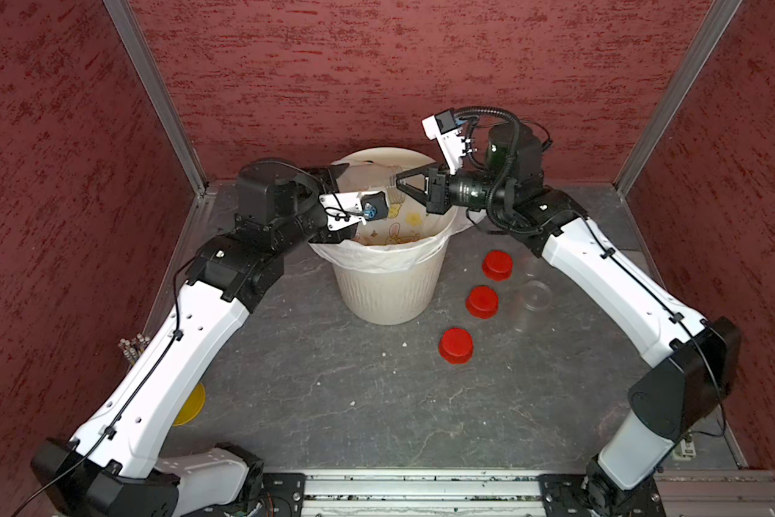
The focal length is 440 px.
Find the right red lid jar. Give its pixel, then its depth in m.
(518, 302), 1.007 m
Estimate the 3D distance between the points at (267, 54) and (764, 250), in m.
1.046
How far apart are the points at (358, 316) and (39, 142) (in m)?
0.649
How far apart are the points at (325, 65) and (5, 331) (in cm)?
73.9
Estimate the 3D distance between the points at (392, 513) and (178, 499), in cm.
41.7
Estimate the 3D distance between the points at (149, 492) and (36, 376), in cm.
44.6
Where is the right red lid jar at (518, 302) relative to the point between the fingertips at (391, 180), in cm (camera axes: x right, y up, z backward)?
28.9, -24.6, -30.2
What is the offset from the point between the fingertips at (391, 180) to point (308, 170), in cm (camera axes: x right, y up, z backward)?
-11.8, 0.6, 7.7
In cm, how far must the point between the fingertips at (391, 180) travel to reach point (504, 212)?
19.9
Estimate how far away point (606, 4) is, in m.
0.886
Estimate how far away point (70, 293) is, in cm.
76.7
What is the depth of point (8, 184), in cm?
64.5
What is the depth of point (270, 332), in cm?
96.0
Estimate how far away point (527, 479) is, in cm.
79.0
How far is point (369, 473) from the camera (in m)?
0.789
